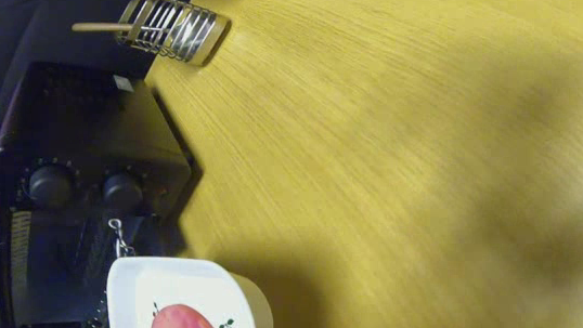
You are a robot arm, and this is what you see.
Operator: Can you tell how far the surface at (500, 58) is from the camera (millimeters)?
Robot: Roughly 168mm.
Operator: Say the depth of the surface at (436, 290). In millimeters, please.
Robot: Somewhere near 170mm.
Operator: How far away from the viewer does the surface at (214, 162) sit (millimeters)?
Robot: Somewhere near 311mm.
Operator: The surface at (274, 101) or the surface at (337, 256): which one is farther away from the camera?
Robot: The surface at (274, 101) is further away.
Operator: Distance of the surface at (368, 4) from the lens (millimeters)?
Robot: 235mm, roughly.
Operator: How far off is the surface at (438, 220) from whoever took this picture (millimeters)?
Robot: 177mm from the camera.
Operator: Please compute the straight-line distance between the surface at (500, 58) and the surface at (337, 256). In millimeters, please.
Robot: About 175mm.
